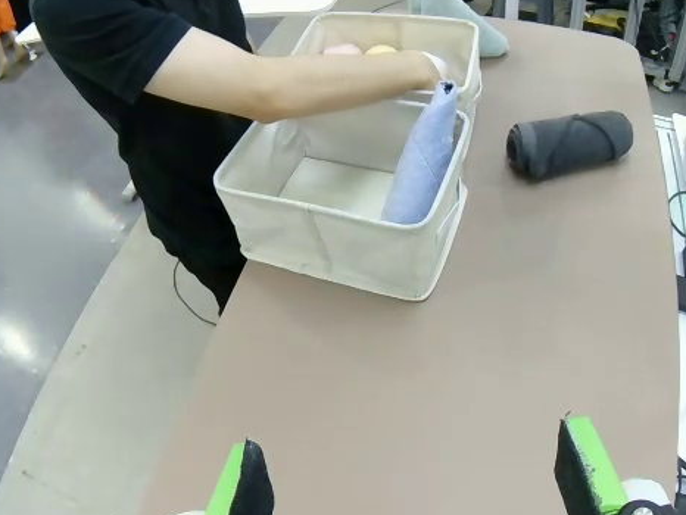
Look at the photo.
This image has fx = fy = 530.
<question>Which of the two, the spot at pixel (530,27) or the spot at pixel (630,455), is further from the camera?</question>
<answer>Farther: the spot at pixel (530,27)</answer>
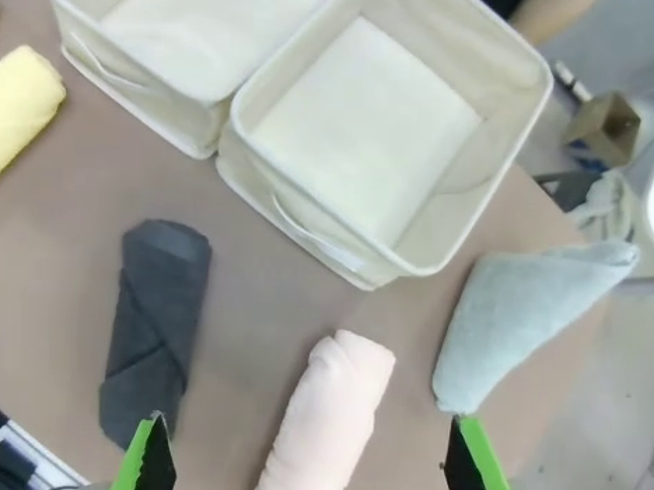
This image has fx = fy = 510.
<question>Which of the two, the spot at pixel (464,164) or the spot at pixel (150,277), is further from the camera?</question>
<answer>Farther: the spot at pixel (464,164)</answer>
